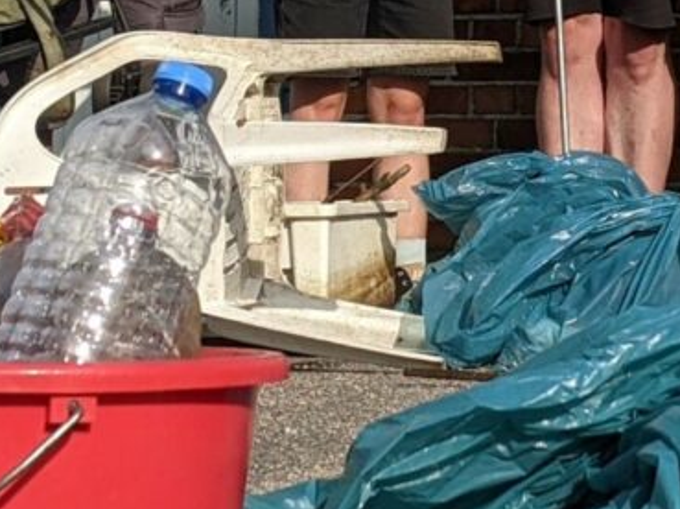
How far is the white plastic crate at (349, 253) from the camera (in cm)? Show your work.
Edges: (288, 253), (395, 253)
Real span ≈ 24.5 cm
Span in the image = 395 - 288 = 107 px
Focal length ≈ 2460 px
Distance = focal length * real span / span in the image = 2460 * 24.5 / 107 = 563.3 cm
